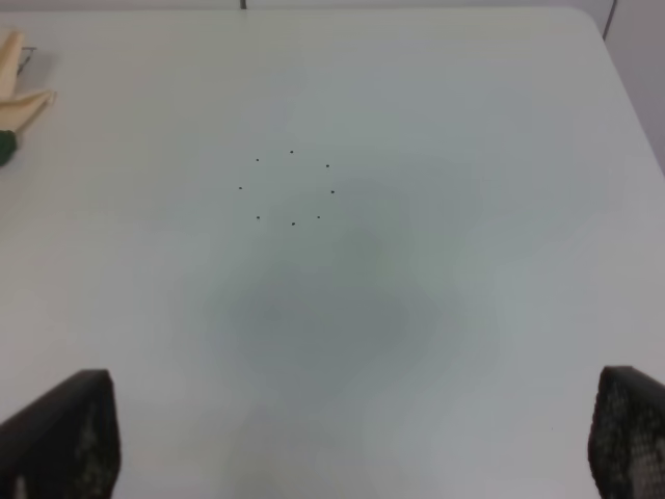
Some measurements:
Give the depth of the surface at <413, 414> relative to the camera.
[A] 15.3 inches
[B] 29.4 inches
[A]
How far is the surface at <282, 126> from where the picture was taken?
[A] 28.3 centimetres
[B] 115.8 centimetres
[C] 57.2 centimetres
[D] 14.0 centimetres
[C]
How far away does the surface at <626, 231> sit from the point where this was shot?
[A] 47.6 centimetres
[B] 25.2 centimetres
[A]
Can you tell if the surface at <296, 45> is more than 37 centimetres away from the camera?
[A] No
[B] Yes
[B]
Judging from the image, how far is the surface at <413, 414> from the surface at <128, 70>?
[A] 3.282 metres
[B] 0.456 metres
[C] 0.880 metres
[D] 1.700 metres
[B]
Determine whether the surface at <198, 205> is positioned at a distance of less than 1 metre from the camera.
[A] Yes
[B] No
[A]
